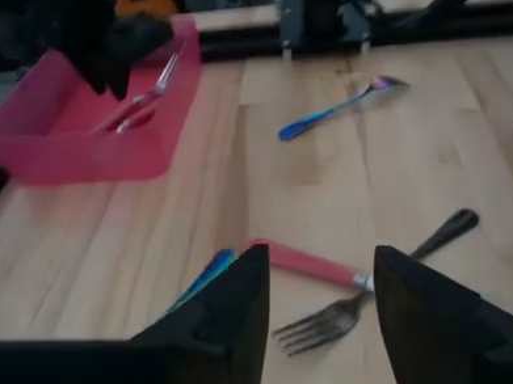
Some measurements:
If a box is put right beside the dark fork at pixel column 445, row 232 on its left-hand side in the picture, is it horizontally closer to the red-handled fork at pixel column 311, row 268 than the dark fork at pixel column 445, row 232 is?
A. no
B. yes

B.

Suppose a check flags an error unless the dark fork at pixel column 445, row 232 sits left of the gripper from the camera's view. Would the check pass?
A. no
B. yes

A.

